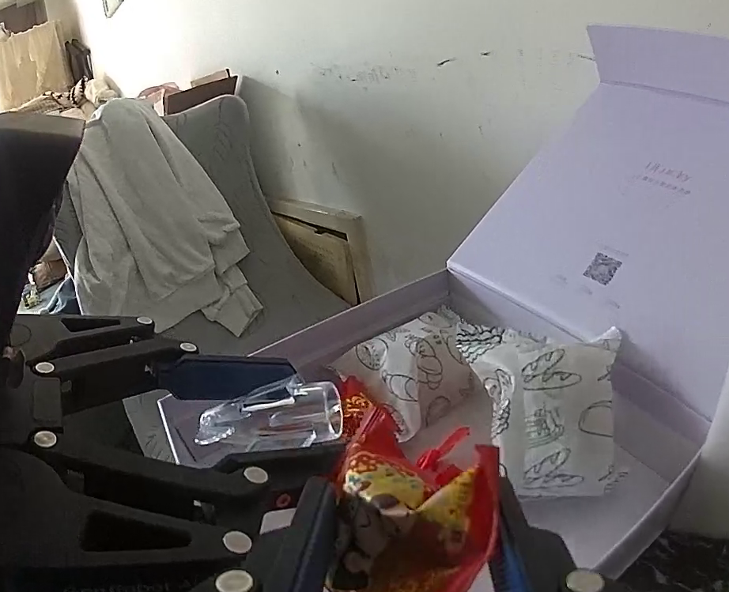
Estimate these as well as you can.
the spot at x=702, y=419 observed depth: 7.4 inches
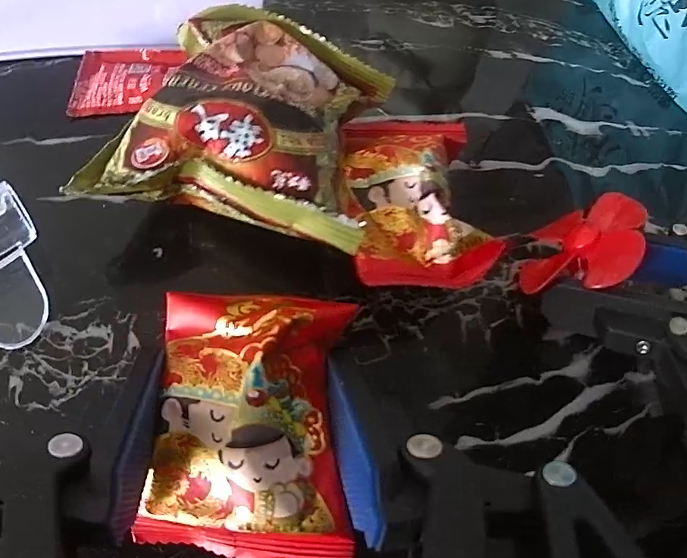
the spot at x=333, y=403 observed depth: 4.2 inches
